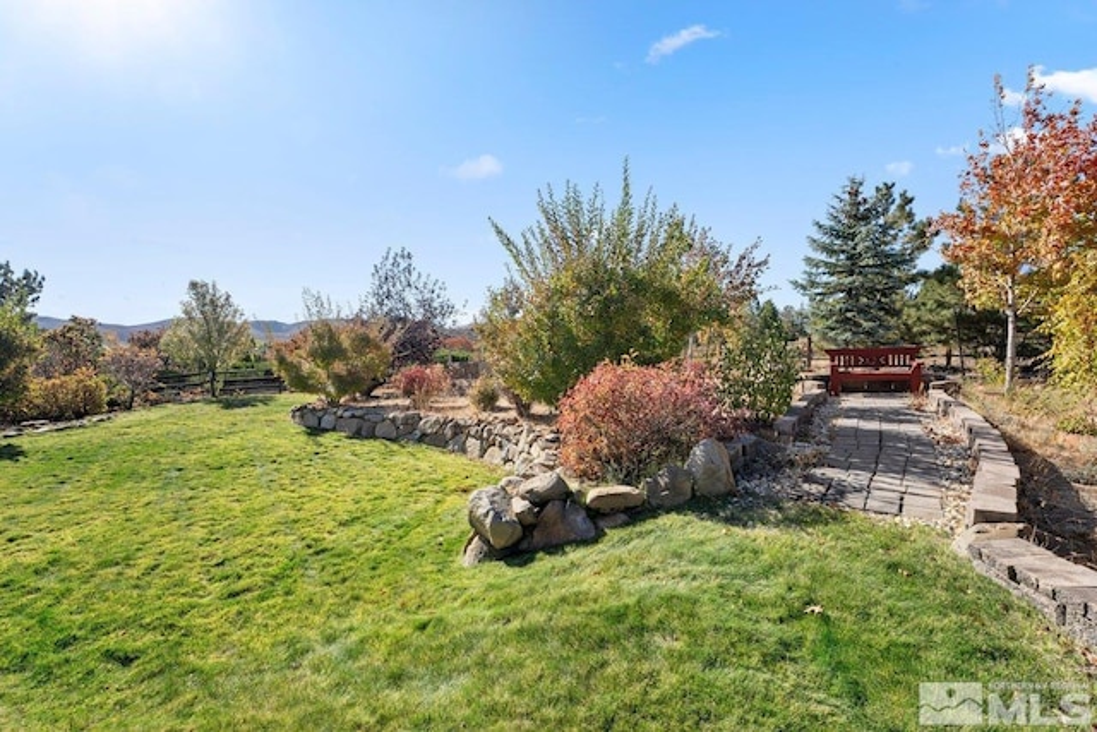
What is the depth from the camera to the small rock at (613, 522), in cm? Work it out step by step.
Edges: (596, 525), (630, 517)
Actual size parallel to the image plane ≈ 29.8 cm
Apparent size = sqrt((630 - 596)^2 + (525 - 517)^2) = 35 px
Focal length ≈ 550 px
Depth = focal length * actual size / apparent size = 550 * 29.8 / 35 = 468.3 cm
